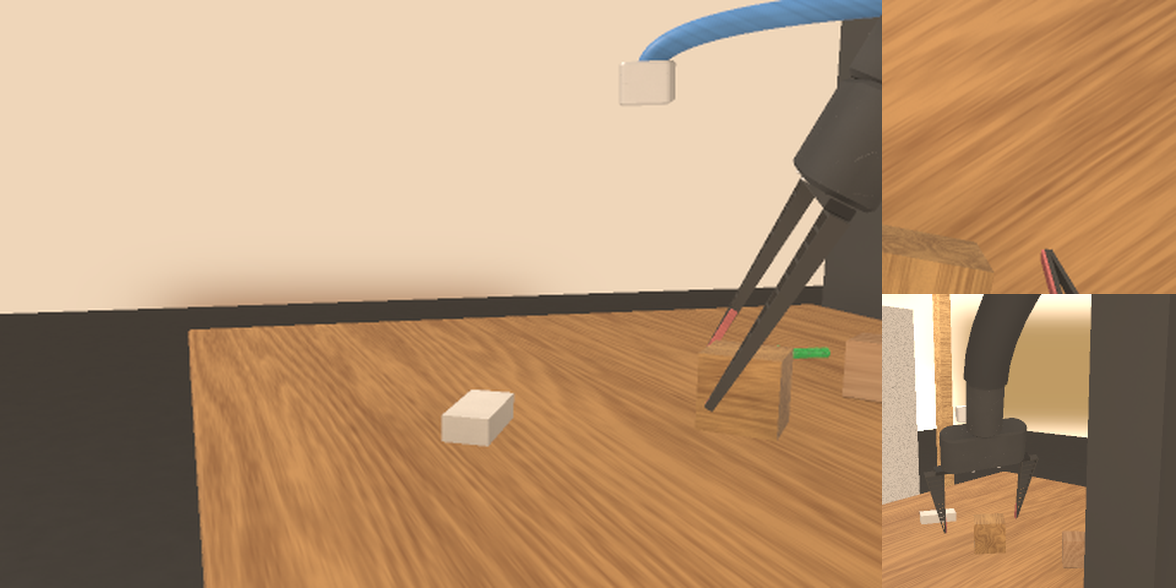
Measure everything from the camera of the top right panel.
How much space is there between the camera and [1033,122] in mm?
186

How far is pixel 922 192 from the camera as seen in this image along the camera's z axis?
0.565 feet

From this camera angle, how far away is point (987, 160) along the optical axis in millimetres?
180

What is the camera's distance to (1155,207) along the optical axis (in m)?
0.202

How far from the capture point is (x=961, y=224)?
177mm

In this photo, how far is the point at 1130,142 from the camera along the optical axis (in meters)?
0.199

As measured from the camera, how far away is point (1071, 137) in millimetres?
191

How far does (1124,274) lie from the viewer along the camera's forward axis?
198 millimetres
